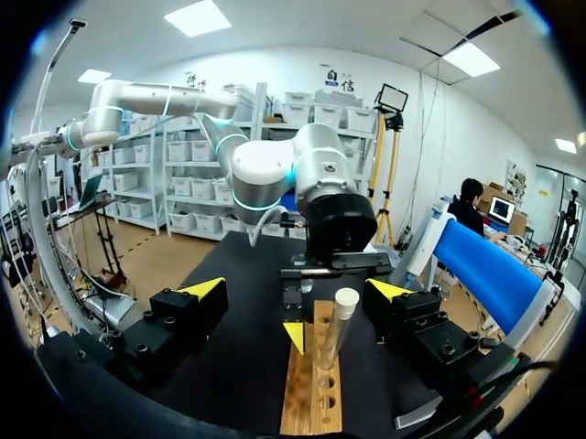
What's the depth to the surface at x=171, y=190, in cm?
221.2 cm from the camera.
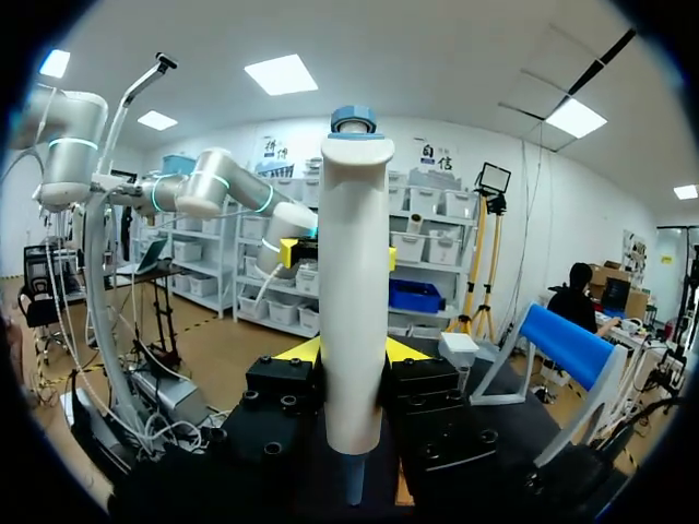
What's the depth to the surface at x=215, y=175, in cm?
49.1 cm from the camera.
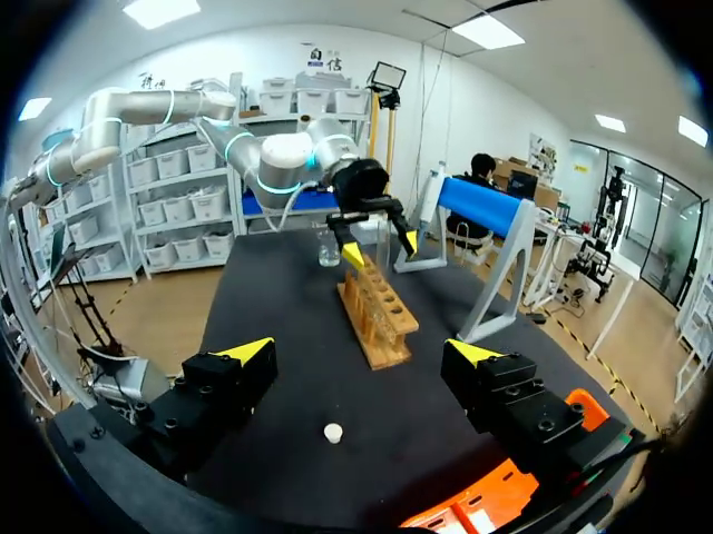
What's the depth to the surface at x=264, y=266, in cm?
62.8 cm from the camera.
